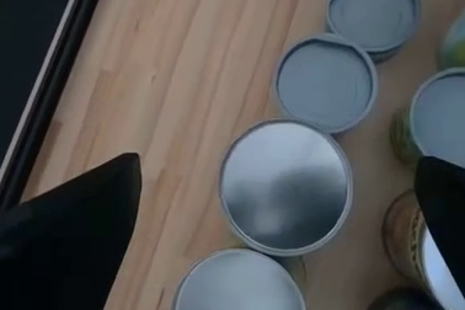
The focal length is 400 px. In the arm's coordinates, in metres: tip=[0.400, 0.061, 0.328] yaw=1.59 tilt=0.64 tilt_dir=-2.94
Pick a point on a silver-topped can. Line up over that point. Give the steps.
Silver-topped can: at (284, 186)
Spot straight below the gripper: (298, 197)
Gap right in the picture ≈ -0.006 m
Gap up in the picture ≈ 0.005 m
Picture right, in the arm's axes = (cos(yaw), sin(yaw)) = (cos(1.59), sin(1.59)) = (-0.019, 1.000)
Picture up, in the arm's axes = (-sin(yaw), cos(yaw)) = (-1.000, -0.019)
Move = gap right × picture right + gap up × picture up = -0.006 × (-0.019, 1.000) + 0.005 × (-1.000, -0.019) = (-0.005, -0.006) m
New position = tip + move = (0.400, 0.061) + (-0.005, -0.006) = (0.395, 0.055) m
Length of the move = √((-0.005)² + (-0.006)²) = 0.008 m
Lined up before the move (within 0.02 m)? 0.008 < 0.02, so yes
